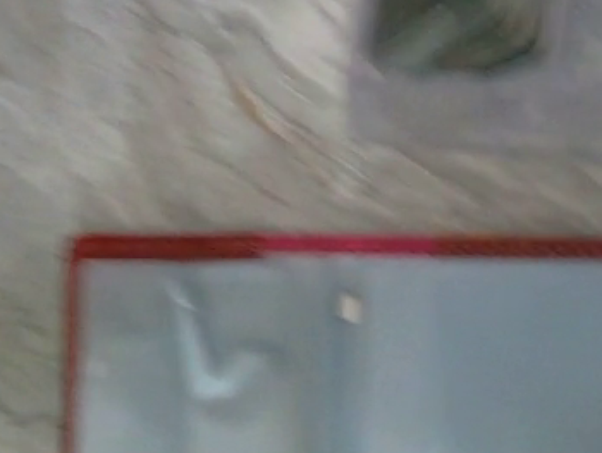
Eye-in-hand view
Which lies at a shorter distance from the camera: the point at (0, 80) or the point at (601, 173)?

Going with the point at (601, 173).

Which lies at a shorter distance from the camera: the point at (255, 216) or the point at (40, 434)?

Going with the point at (255, 216).

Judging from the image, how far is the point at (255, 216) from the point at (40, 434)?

I'd say 9.3 centimetres.

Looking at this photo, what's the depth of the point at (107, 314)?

It's about 18.3 centimetres away.

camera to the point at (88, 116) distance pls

Maybe 18.8 centimetres.

